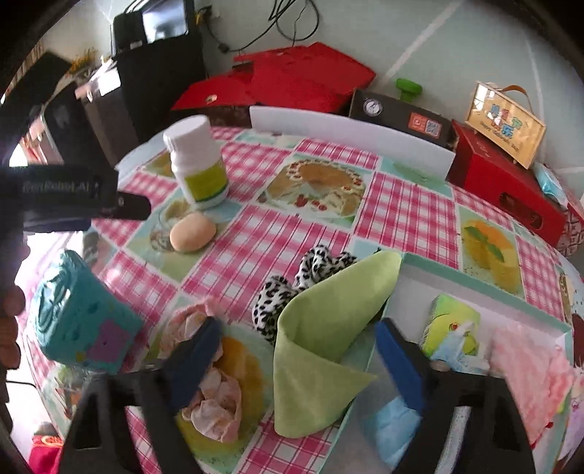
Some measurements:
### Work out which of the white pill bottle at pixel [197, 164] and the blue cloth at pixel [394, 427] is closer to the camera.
the blue cloth

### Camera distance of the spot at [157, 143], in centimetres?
37.4 centimetres

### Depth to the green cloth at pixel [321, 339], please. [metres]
0.130 metres

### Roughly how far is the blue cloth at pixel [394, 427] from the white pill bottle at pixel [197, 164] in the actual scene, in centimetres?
27.1 centimetres

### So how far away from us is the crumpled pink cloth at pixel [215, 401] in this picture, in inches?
4.6 inches

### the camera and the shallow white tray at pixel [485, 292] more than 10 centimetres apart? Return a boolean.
true

